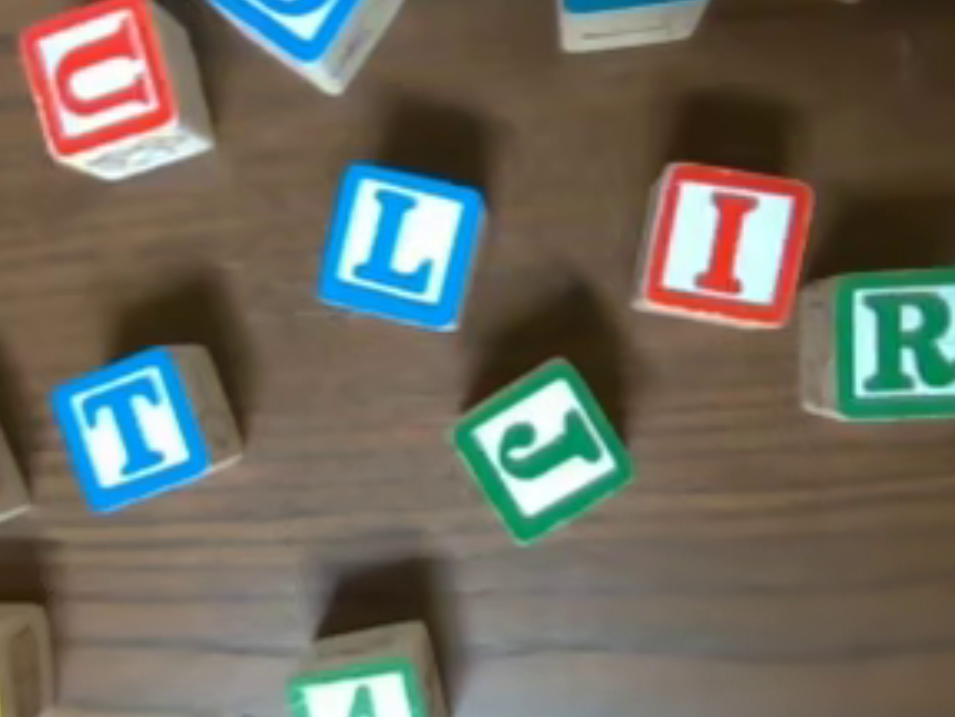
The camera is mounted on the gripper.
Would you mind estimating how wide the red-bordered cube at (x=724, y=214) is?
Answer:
It measures about 3 centimetres.
